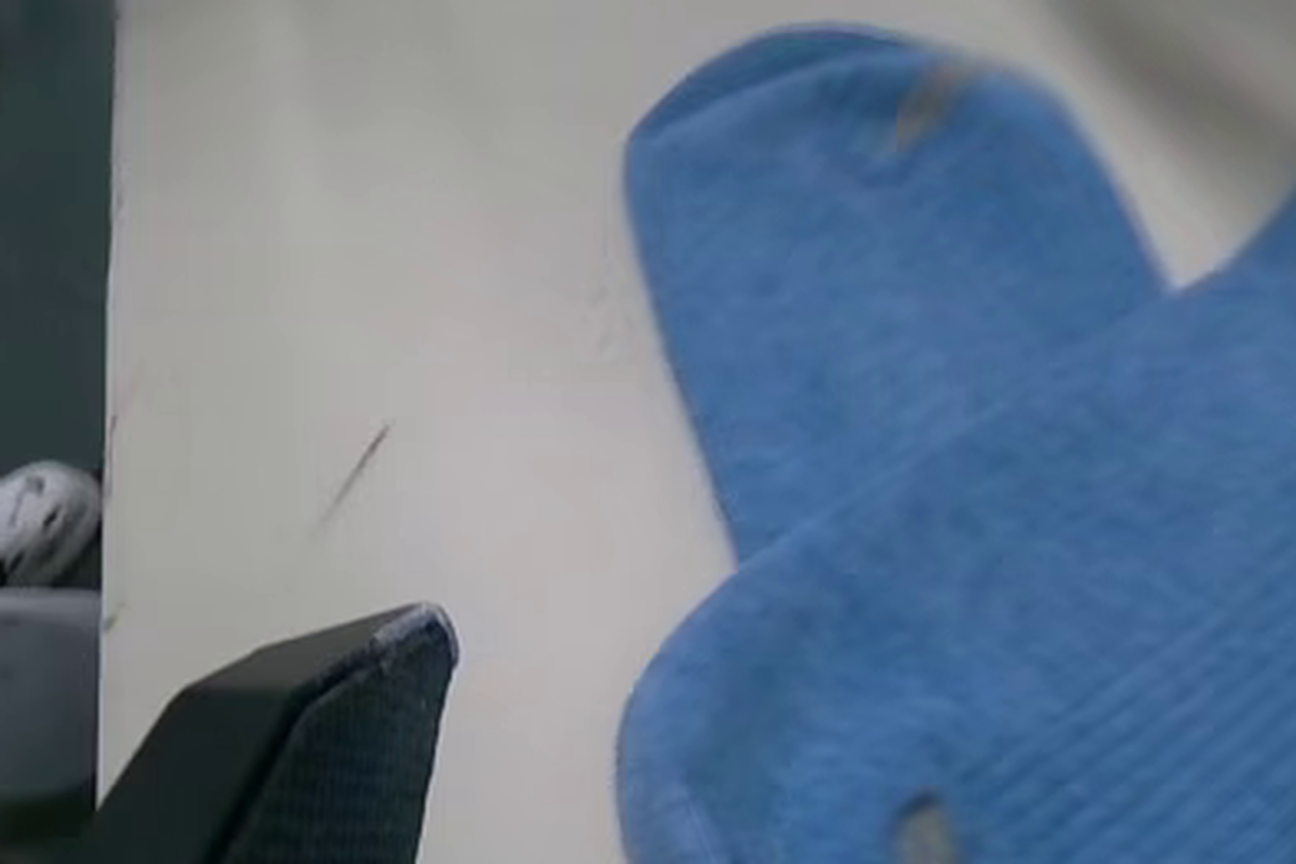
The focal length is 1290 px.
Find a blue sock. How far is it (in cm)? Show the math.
Location: (845, 308)
Endpoints: (668, 345), (1059, 113)
Size in pixels = √((1059 - 668)² + (345 - 113)²) = 455 px
Real size ≈ 7.8 cm
Distance from the camera = focal length × real size / size in pixels = 1290 × 7.8 / 455 = 22.1 cm
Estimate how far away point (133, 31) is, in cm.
27.8
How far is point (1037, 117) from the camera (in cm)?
21.7
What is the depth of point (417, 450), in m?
0.20
